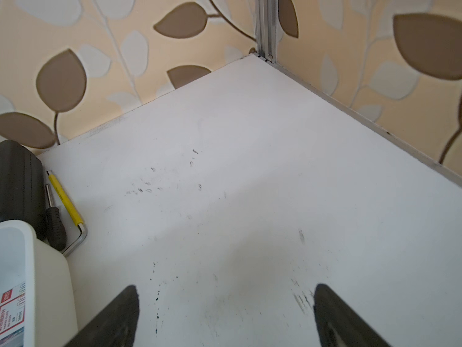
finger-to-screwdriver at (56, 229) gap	292 mm
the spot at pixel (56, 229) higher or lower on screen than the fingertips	higher
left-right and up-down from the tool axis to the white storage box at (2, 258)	left by 247 mm, then down by 86 mm
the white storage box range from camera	228 mm
